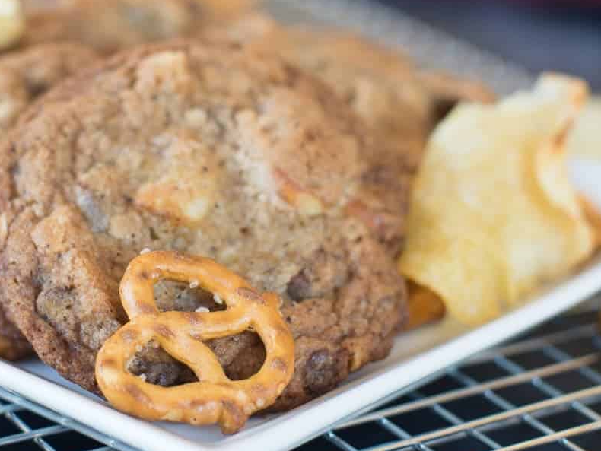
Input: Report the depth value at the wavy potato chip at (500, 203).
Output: 0.383m
